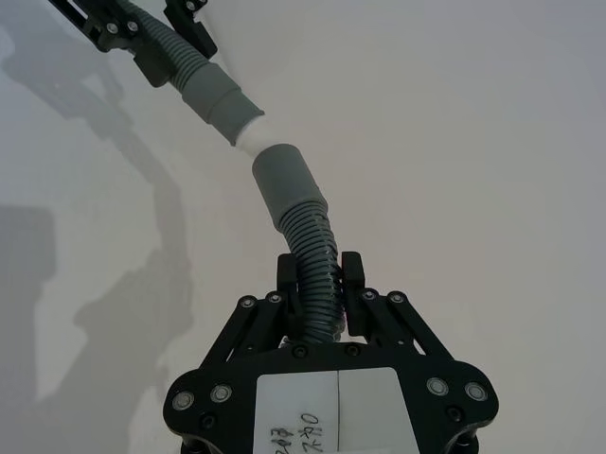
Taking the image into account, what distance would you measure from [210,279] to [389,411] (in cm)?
22.7

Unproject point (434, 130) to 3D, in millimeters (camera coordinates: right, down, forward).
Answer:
(147, -109, 421)

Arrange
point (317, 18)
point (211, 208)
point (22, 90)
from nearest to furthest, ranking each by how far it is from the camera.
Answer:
point (22, 90), point (211, 208), point (317, 18)

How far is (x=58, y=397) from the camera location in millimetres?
200

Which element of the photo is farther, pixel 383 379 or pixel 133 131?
pixel 133 131

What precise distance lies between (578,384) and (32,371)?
1.577 ft

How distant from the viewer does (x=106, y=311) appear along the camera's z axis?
237 mm

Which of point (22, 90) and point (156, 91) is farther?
point (156, 91)

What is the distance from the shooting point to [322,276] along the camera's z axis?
6.61 inches

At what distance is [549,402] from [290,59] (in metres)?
0.482

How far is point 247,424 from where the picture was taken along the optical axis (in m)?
0.102

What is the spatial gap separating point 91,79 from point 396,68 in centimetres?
31.9

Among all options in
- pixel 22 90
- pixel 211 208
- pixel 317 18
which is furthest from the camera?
pixel 317 18

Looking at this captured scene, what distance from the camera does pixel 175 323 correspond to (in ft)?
0.880

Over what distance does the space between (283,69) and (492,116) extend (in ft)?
0.823

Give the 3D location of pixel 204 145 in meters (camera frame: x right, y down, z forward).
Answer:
(-0.099, -0.081, 0.367)

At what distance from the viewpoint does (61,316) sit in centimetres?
21.7

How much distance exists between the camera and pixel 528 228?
400 mm

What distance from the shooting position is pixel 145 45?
17.6 cm

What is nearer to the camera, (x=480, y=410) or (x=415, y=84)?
(x=480, y=410)

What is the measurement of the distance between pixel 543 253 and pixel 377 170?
20.1 centimetres

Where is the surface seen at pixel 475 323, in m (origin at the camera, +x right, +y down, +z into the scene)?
(0.187, 0.106, 0.406)

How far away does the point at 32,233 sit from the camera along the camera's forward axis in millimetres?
224
